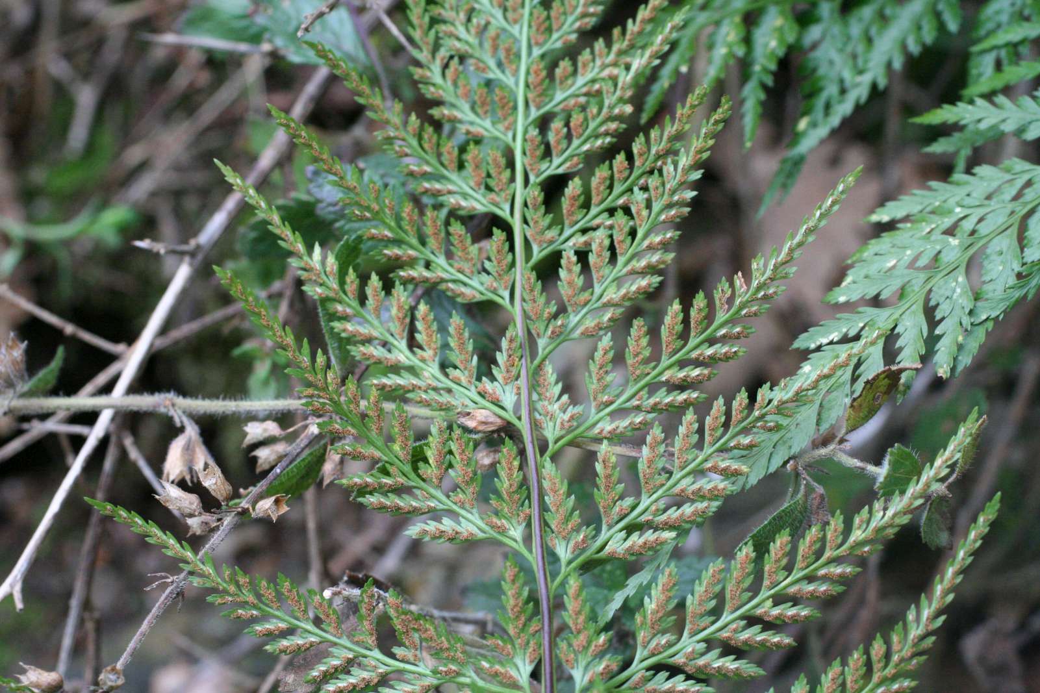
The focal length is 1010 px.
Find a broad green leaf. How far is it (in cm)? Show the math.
Pixel: (875, 394)
Edge pixels: (846, 432), (912, 363)
Apparent span = sqrt((912 - 846)^2 + (432 - 363)^2) = 95 px
True span ≈ 2.1 cm
Depth = focal length * true span / apparent span = 1010 * 2.1 / 95 = 22.3 cm
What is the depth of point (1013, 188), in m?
0.251
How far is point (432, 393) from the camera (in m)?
0.230
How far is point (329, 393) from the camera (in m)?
0.217
